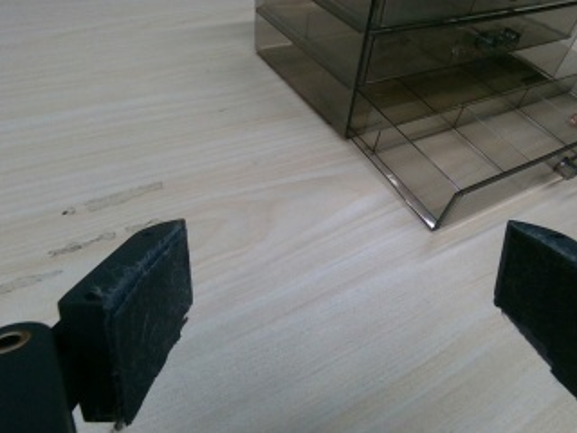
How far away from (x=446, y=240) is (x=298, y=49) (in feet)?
0.531

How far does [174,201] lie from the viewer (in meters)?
0.215

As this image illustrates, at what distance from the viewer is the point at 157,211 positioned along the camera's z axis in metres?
0.209

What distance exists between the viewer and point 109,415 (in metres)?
0.069

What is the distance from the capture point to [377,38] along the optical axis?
8.34 inches

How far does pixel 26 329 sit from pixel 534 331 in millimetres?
97

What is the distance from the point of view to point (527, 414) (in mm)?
154

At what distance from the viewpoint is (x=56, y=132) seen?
24.3 cm

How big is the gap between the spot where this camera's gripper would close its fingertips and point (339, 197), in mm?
115

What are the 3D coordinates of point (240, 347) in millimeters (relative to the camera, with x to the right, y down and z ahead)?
(-20, 55, 165)

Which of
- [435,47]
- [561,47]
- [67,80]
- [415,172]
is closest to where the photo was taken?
[415,172]

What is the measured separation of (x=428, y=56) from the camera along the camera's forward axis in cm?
24.6

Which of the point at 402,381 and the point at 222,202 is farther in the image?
the point at 222,202

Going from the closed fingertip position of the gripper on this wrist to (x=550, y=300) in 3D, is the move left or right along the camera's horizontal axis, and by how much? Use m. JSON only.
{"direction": "right", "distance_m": 0.037}

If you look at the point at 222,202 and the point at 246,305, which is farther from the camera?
the point at 222,202

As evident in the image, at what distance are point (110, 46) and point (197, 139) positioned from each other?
13.6 centimetres

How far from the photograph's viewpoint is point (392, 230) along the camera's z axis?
0.212m

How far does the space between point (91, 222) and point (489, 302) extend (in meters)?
0.202

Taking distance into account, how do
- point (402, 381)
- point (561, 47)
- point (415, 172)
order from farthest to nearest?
point (561, 47), point (415, 172), point (402, 381)

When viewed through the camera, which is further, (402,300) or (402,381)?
(402,300)

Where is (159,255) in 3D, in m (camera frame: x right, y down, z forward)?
(-0.026, 0.008, 0.080)

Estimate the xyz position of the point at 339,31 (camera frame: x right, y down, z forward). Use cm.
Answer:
(3.0, -10.8, 22.6)

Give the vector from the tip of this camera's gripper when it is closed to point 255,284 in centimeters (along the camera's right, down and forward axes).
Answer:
(-3.1, 2.4, 7.3)

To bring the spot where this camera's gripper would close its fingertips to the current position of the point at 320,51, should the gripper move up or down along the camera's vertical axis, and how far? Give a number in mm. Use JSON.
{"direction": "up", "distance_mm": 113}

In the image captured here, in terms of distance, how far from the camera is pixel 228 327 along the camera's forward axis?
0.170 meters

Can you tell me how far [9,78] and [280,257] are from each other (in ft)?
0.759

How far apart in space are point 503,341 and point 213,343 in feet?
0.428
